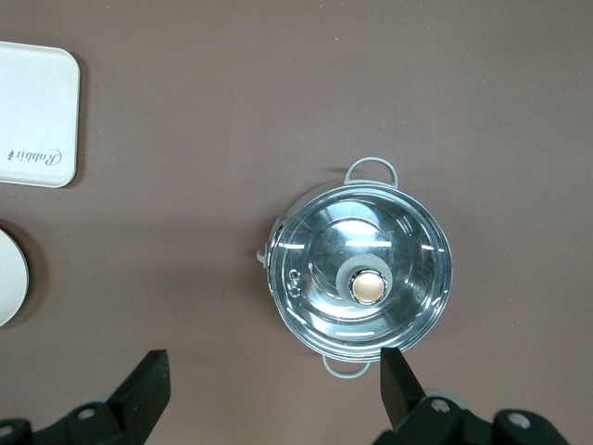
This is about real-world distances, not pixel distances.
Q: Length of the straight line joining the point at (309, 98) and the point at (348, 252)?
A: 25.5cm
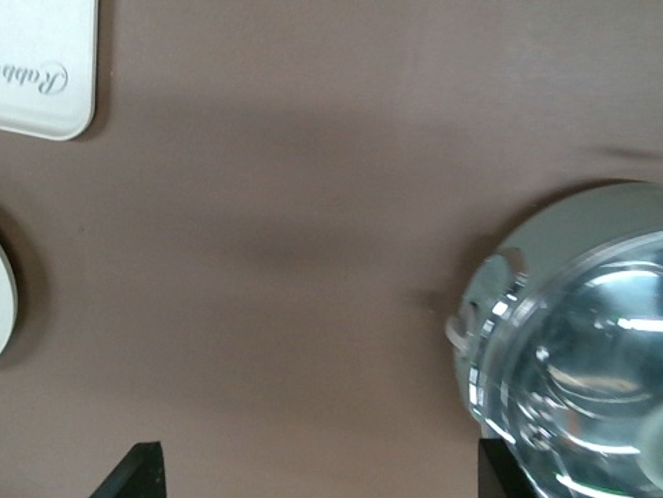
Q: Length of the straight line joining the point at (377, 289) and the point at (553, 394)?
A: 16.7cm
